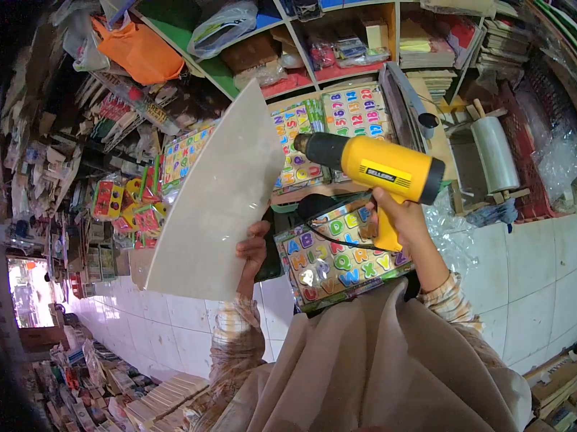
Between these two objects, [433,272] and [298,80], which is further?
[298,80]

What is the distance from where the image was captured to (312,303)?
0.50m

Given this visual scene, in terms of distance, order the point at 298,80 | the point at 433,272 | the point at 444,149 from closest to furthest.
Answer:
the point at 433,272, the point at 444,149, the point at 298,80

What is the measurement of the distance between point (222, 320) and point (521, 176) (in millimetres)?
1136

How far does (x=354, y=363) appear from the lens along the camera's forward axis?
0.739ft

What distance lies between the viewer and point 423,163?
9.73 inches

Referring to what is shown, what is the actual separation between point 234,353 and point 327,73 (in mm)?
854

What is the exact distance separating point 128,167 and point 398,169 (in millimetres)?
1538

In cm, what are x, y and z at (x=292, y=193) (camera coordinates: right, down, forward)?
(1.2, -6.8, 67.6)

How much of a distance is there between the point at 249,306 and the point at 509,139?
1.11 meters

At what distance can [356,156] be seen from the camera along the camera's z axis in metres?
0.29

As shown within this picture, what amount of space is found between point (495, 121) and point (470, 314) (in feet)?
2.32

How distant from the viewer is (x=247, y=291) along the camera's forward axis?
39.1 centimetres

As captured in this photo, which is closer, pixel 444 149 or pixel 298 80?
pixel 444 149

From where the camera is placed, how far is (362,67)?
60.6 cm

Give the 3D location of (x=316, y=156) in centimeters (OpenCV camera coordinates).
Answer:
(4.3, -9.3, 33.7)

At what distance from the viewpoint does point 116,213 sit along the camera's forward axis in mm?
1019

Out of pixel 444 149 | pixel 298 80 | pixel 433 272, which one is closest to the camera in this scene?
pixel 433 272

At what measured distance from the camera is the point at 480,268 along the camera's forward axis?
677 mm

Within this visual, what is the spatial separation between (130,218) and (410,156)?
1.41 meters

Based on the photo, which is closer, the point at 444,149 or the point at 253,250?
the point at 253,250

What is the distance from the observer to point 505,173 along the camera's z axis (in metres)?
0.47

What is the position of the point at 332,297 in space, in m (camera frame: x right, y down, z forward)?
(0.101, 0.191, 0.488)
